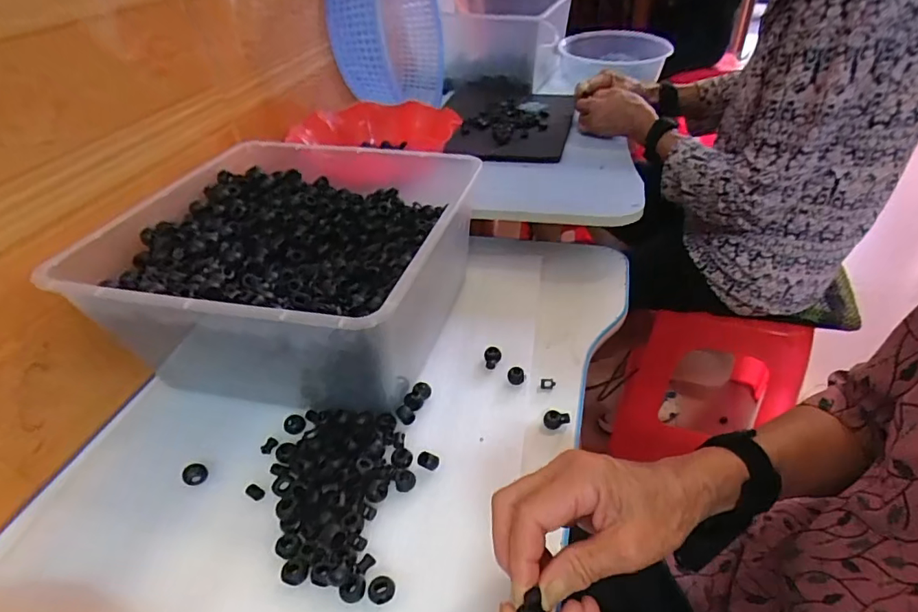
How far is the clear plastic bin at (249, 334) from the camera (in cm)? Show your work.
Edge pixels: (35, 269), (458, 297)
Real span ≈ 43.3 cm
Apparent span = √((458 - 35)² + (297 - 269)²) = 424 px
Focal length ≈ 500 px
Depth = focal length · real span / apparent span = 500 · 43.3 / 424 = 51.1 cm
